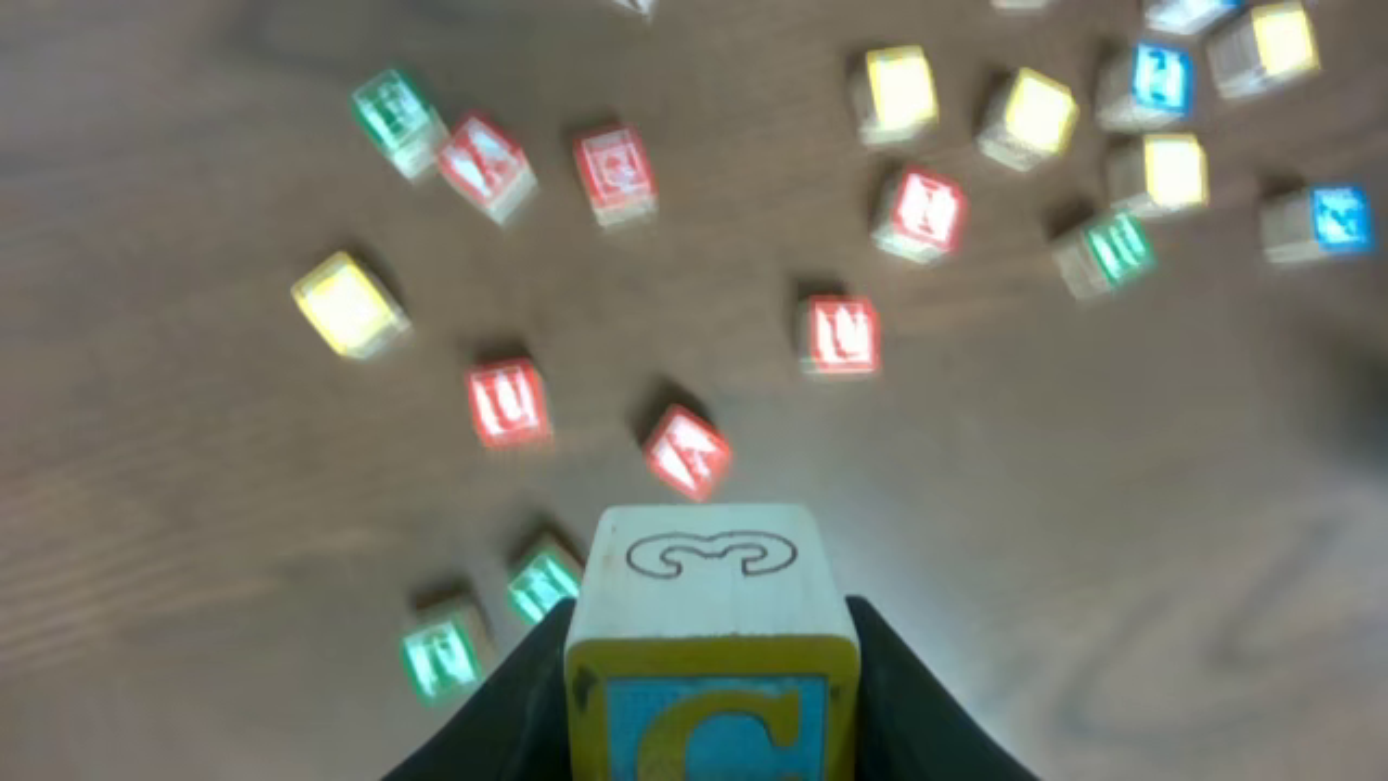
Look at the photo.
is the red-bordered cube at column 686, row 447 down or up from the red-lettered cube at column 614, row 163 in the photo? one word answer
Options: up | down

down

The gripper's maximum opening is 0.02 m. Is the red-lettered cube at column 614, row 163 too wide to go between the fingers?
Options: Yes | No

Yes

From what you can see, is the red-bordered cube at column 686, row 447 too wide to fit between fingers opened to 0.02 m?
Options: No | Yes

Yes

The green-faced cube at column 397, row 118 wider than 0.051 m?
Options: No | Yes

No

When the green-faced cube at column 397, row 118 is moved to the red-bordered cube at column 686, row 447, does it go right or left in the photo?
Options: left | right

right

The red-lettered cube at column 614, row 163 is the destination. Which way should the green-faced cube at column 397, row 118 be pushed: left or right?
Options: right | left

right

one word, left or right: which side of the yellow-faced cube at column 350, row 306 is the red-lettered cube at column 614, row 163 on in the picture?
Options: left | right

right

